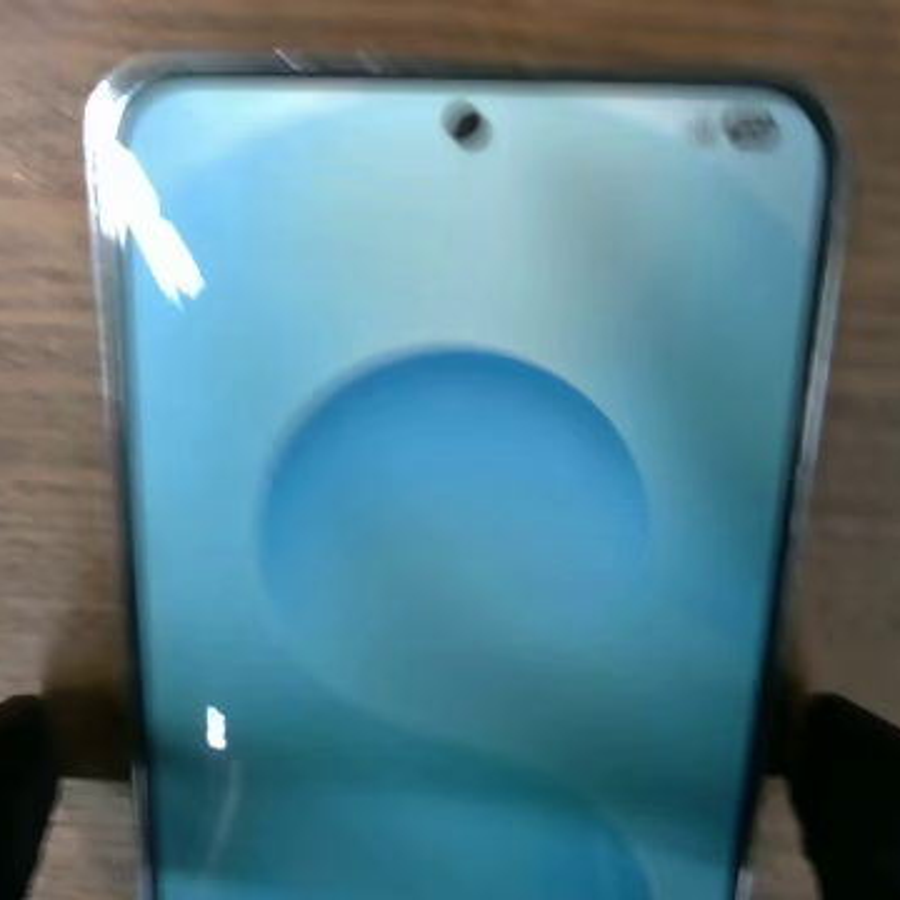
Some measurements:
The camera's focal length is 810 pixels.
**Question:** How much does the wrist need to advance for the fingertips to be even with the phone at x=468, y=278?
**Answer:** roughly 0.7 centimetres

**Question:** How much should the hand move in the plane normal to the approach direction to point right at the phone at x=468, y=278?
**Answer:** right 0.4 centimetres, then up 5.3 centimetres

